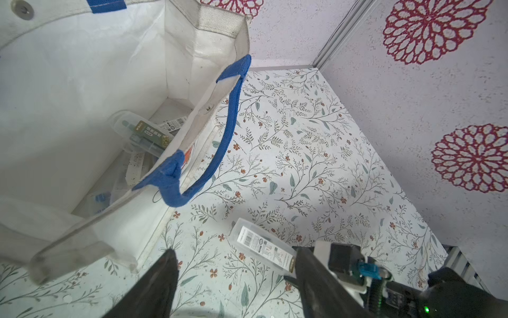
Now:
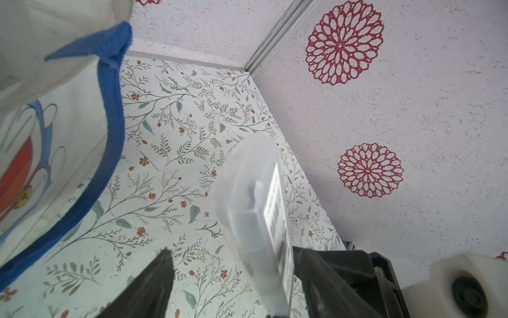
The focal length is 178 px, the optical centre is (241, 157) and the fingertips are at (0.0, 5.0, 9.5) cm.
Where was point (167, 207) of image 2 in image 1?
[253, 180]
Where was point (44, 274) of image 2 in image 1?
[190, 208]
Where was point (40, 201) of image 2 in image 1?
[186, 167]
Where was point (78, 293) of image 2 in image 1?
[206, 223]
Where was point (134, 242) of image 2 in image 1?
[234, 200]
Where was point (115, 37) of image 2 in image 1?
[245, 63]
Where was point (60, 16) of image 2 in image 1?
[206, 58]
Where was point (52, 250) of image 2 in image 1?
[193, 196]
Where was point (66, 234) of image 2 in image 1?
[198, 188]
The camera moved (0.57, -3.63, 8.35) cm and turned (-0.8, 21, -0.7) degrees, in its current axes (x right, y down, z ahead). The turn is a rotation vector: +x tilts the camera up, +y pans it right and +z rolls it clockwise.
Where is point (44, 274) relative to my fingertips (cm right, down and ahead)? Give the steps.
In image 1: (190, 208)
Lens distortion: small
Corrected for the turn = (190, 208) rotated by (0.8, -21, 0.7) degrees = (107, 214)
Shift in x = 107 - 44 = 63 px
Pixels from centre = 107 - 241 = -134 px
Depth = (focal length × move right - pixels from centre × move ahead) / shift = (178 × 0.57 - (-134) × 8.35) / 63 = (101.46 - (-1118.9)) / 63 = 1220.36 / 63 = 19.4 cm
Right of the camera ≈ -21.7 cm
Down from the camera ≈ 12.1 cm
Offset = (right, down, depth) - fingertips = (-21.7, 12.1, 19.4) - (0.0, 5.0, 9.5) = (-21.7, 7.1, 9.9) cm
Between the fingers? no
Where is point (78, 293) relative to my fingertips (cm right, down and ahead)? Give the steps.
In image 1: (206, 223)
Lens distortion: small
Corrected for the turn = (206, 223) rotated by (0.8, -21, 0.7) degrees = (129, 229)
Shift in y = 229 - 293 = -64 px
Pixels from centre = 229 - 157 = 72 px
Depth = (focal length × move down - pixels from centre × move ahead) / shift = (178 × (-3.63) - 72 × 8.35) / (-64) = (-646.14 - 601.2) / (-64) = -1247.34 / (-64) = 19.5 cm
Right of the camera ≈ -18.0 cm
Down from the camera ≈ 14.1 cm
Offset = (right, down, depth) - fingertips = (-18.0, 14.1, 19.5) - (0.0, 5.0, 9.5) = (-18.0, 9.1, 10.0) cm
Between the fingers? no
